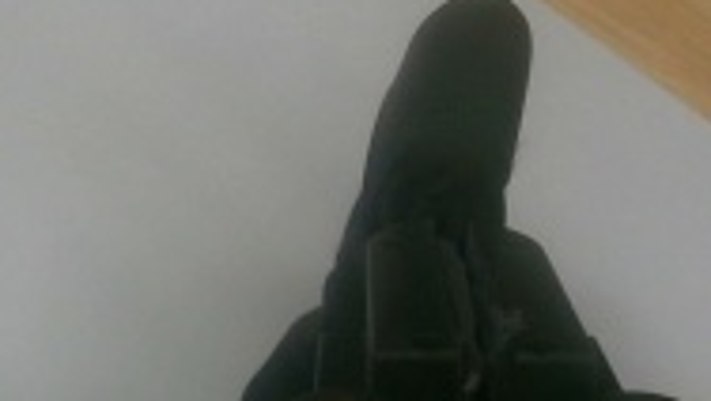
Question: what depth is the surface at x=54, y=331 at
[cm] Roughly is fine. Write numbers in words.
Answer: Twenty centimetres.

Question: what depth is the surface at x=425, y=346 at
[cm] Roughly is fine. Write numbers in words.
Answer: Eight centimetres.

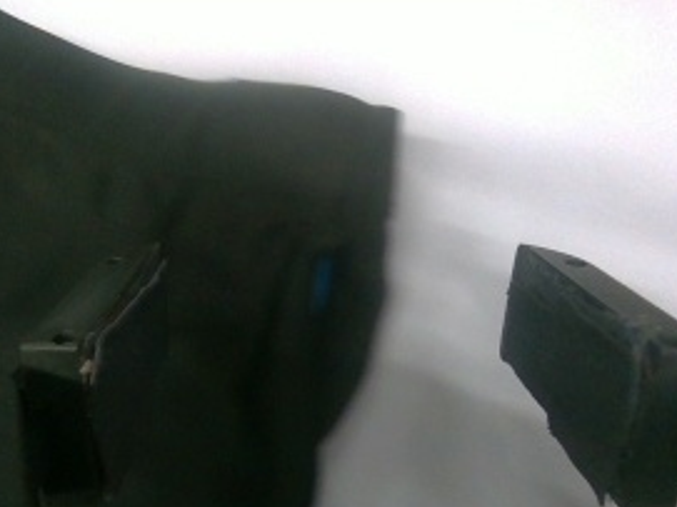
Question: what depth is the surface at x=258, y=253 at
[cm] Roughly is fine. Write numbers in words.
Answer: Twelve centimetres.

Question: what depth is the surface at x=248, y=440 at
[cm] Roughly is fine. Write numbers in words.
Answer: Ten centimetres.

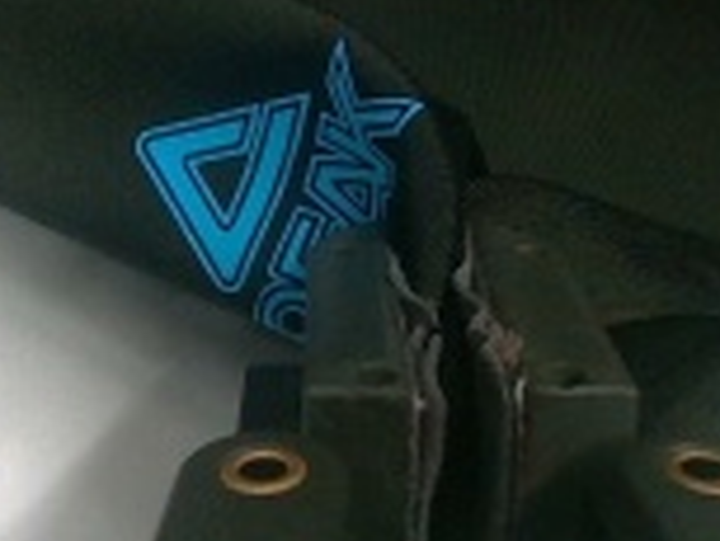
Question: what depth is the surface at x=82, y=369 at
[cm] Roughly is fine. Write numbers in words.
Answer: Fourteen centimetres.

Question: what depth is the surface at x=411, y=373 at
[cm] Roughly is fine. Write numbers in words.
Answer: Eight centimetres.

